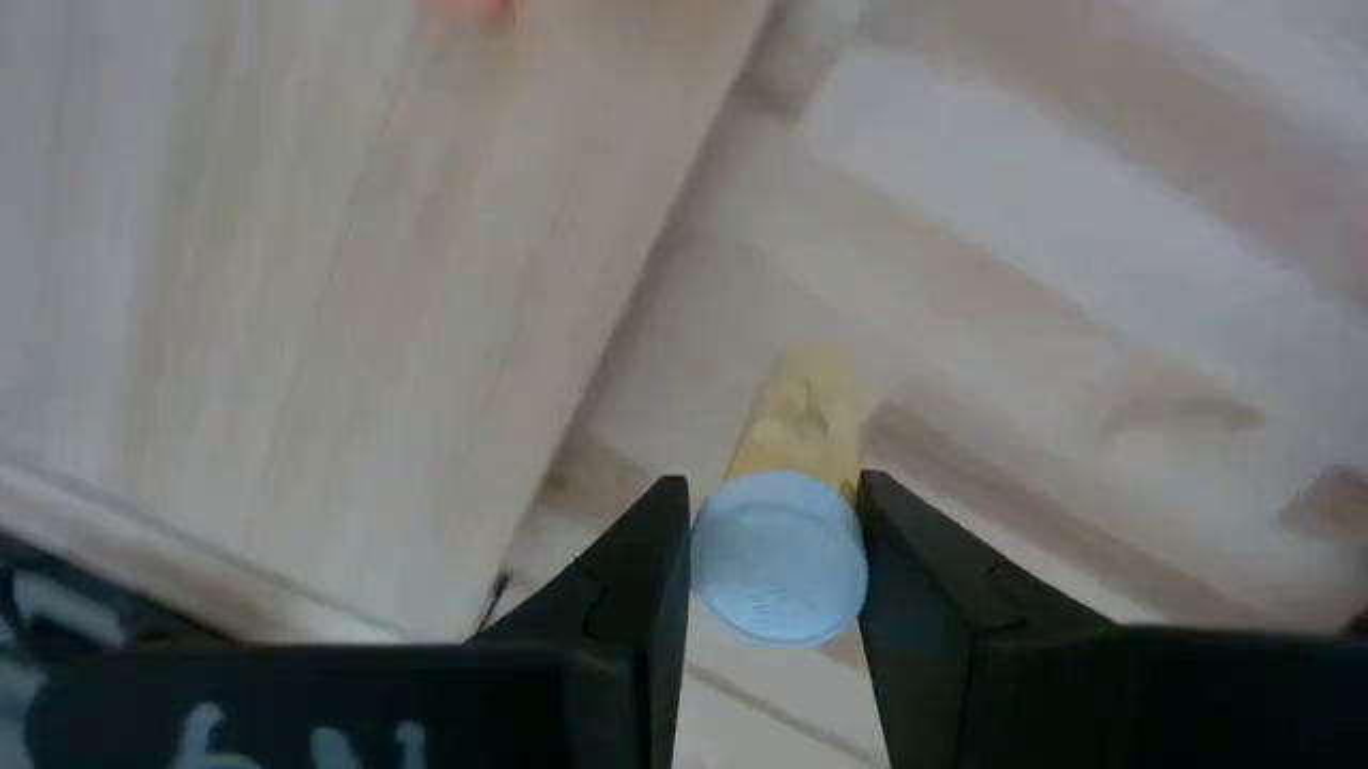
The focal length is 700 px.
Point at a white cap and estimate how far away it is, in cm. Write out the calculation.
Pixel: (781, 569)
Edges: (779, 473), (779, 646)
Apparent size = 646 - 473 = 173 px
Actual size ≈ 2.4 cm
Distance = focal length × actual size / apparent size = 700 × 2.4 / 173 = 9.7 cm
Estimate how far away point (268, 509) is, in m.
0.247
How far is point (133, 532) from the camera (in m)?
0.306
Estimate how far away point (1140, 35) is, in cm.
21.5
